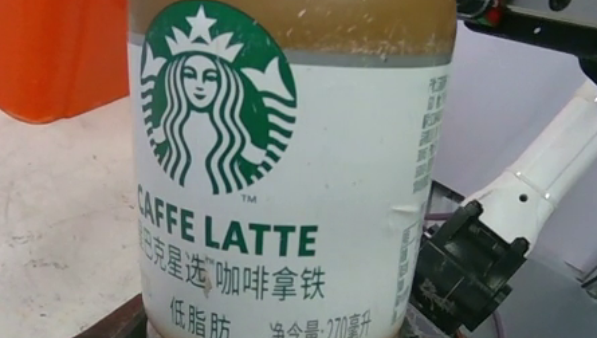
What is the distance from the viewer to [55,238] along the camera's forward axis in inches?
19.03

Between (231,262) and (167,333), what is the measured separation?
0.89 inches

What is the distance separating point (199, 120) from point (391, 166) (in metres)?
0.028

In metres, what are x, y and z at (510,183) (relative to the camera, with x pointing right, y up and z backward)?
(0.170, -0.012, -0.468)

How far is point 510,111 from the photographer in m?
0.731

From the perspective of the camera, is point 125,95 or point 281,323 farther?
point 125,95

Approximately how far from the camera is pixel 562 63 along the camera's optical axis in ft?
2.254

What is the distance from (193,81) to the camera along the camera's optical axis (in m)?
0.079

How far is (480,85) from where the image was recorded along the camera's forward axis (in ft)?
2.388

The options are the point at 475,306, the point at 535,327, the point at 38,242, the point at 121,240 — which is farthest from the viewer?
the point at 535,327

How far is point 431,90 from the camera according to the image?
0.086 m

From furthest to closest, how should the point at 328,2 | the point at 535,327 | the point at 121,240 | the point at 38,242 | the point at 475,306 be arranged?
the point at 535,327
the point at 121,240
the point at 38,242
the point at 475,306
the point at 328,2

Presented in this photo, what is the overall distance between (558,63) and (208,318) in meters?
0.693

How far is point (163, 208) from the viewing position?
8.9 cm

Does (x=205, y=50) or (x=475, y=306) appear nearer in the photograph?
(x=205, y=50)

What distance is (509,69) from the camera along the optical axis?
709mm

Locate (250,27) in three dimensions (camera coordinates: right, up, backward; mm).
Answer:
(-6, 18, -75)

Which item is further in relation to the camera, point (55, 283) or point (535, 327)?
point (535, 327)

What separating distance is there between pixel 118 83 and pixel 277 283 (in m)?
0.612

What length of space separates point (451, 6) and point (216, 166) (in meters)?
0.041

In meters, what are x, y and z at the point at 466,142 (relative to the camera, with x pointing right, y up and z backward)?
(0.218, 0.033, -0.767)

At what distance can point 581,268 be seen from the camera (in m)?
0.781

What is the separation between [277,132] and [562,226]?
2.553 feet
